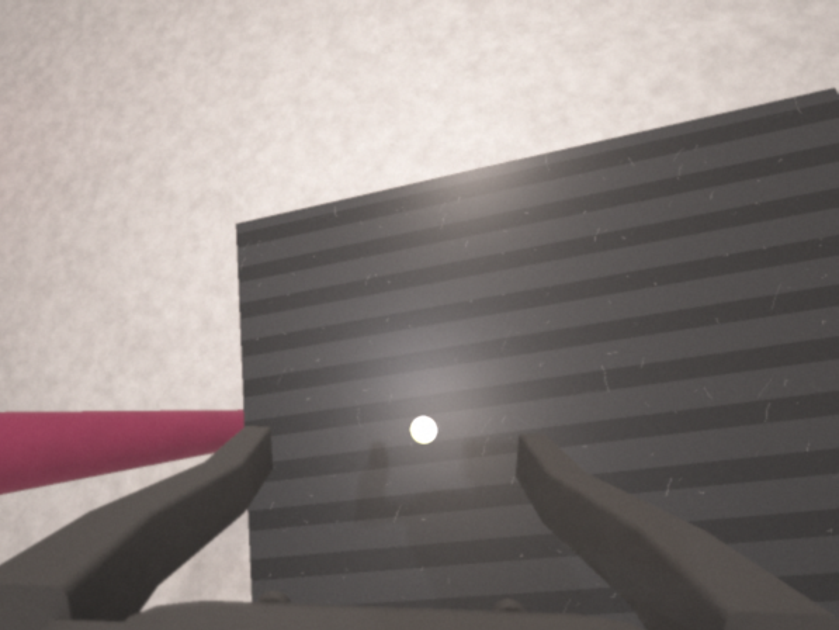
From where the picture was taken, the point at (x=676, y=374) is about 274 millimeters away.
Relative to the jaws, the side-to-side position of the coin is 24 millimeters to the right.
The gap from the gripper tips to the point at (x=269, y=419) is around 231 millimeters.
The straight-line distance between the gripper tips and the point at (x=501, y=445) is 191 millimeters.
